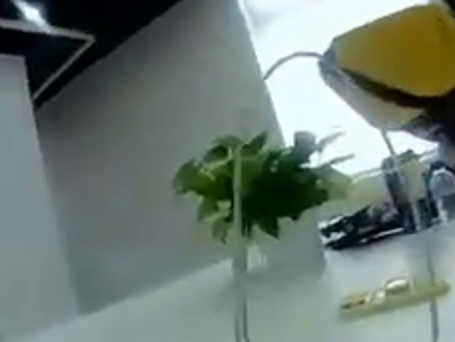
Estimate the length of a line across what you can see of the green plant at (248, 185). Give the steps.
True size ≈ 41.5 cm
Opposite edges: (176, 191), (347, 179)
Size in pixels = √((347 − 176)² + (191 − 179)²) = 171 px
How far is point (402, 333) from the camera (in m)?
0.372
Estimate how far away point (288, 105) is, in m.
2.468
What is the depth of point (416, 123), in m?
0.122
